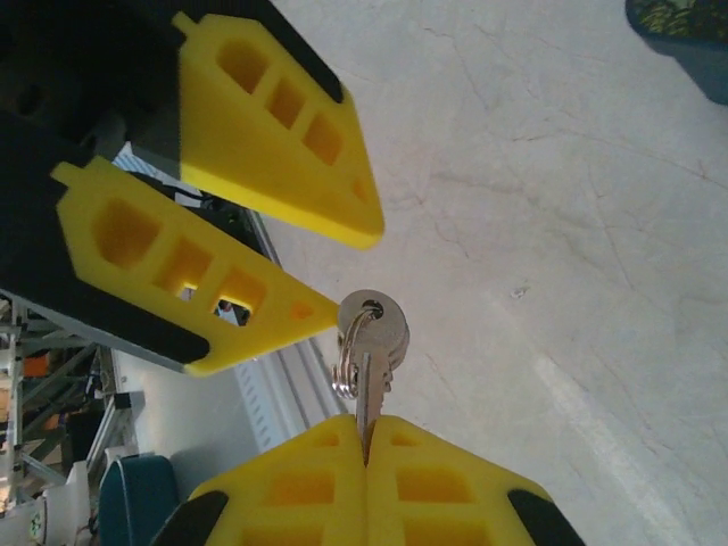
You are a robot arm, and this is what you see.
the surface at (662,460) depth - 18 centimeters
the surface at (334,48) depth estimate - 37 centimeters
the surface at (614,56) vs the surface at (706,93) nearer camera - the surface at (706,93)
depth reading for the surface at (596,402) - 20 centimeters
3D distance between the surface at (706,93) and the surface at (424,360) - 19 centimeters
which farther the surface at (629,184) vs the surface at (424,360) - the surface at (424,360)
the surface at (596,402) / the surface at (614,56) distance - 16 centimeters
